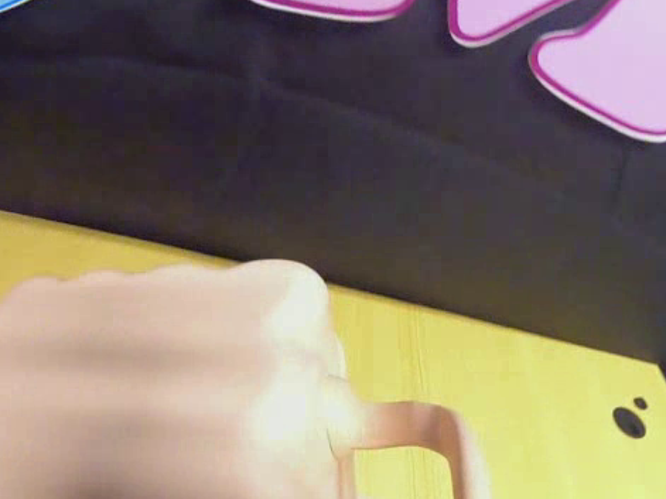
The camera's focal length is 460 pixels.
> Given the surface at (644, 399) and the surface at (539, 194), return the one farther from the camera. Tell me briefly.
The surface at (644, 399) is farther.
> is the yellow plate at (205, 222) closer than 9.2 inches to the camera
This image doesn't seem to have a yellow plate in it.
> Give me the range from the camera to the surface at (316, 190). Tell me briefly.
16.4 inches from the camera.
